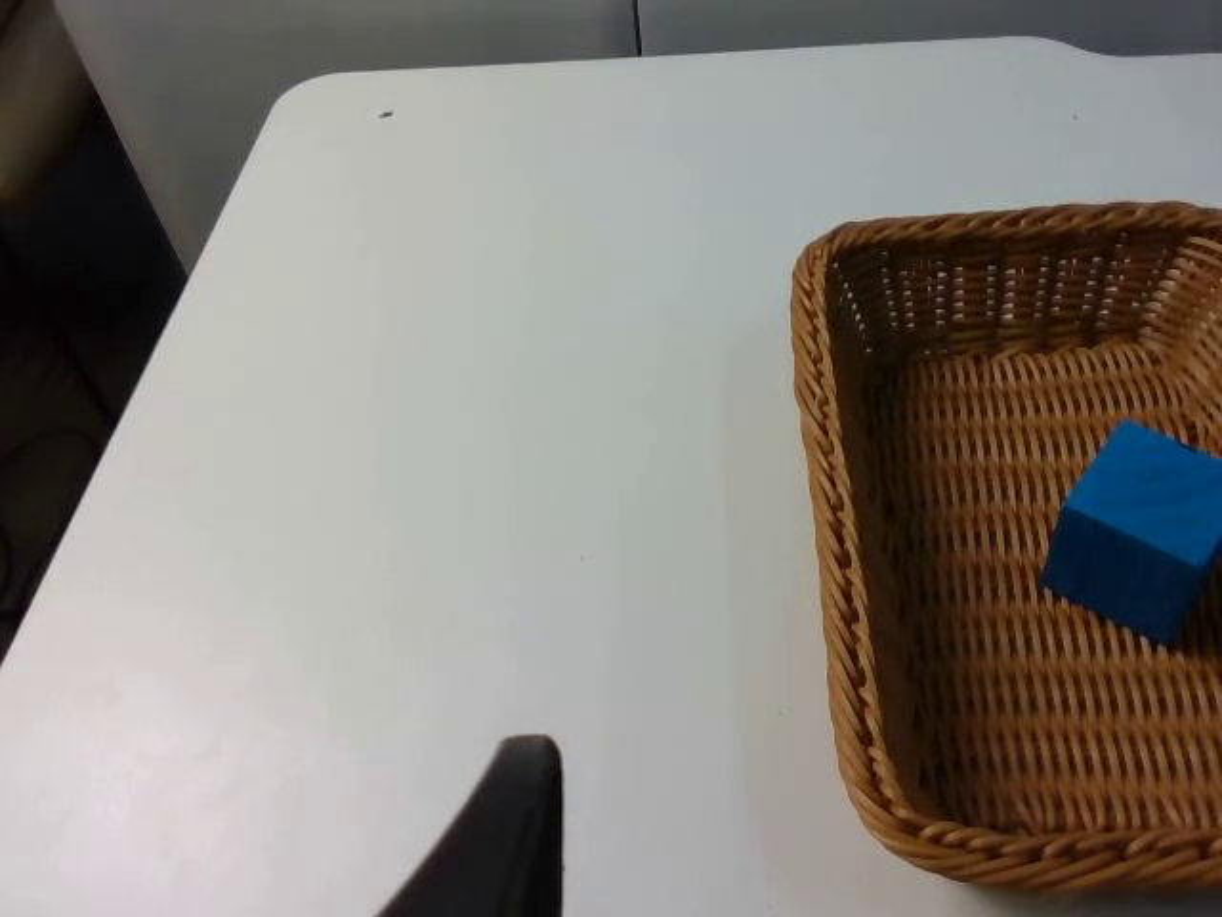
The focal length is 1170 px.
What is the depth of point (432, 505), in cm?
54.2
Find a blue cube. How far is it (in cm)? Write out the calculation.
Pixel: (1138, 530)
Endpoints: (1100, 614), (1182, 444)
Size in the image = √((1182 - 1100)² + (614 - 444)²) = 189 px
Physical size ≈ 7.0 cm
Distance = focal length × physical size / size in the image = 1170 × 7.0 / 189 = 43.3 cm
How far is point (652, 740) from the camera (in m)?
0.449
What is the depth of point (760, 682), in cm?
46.1
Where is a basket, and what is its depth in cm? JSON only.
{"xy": [823, 480], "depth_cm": 44.1}
